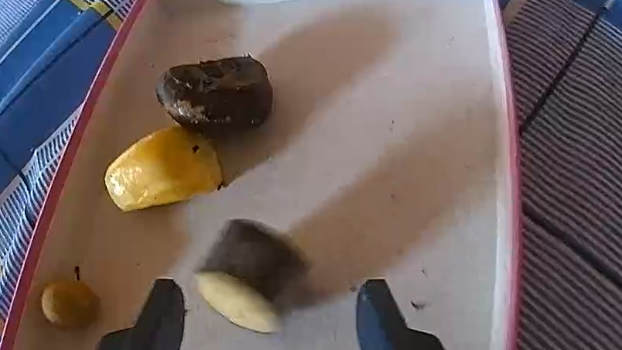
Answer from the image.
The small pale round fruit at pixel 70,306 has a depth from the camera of 7.1 inches.
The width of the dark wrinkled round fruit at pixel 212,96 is 1.8 inches.
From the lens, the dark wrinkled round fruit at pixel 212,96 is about 7.4 inches away.
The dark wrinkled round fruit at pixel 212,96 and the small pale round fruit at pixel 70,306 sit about 4.1 inches from each other.
